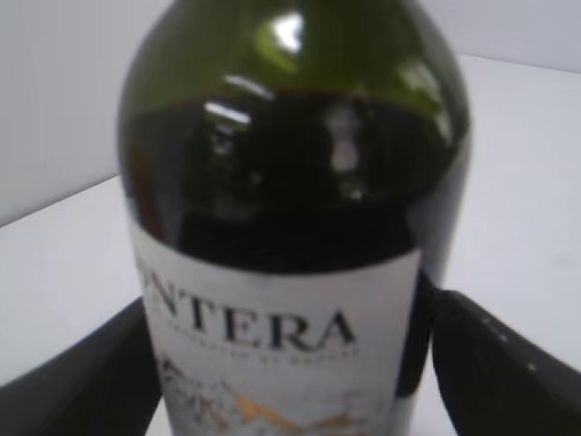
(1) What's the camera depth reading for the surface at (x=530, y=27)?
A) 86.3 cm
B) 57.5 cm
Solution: B
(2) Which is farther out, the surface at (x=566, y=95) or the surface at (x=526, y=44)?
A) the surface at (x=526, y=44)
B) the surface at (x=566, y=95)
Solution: A
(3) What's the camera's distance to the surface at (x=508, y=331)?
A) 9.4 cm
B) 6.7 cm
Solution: A
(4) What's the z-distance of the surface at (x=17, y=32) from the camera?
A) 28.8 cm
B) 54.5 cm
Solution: A
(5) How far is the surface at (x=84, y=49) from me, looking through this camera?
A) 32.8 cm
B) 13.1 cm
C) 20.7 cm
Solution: A
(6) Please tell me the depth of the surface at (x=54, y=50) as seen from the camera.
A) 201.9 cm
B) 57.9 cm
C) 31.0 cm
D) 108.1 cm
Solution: C
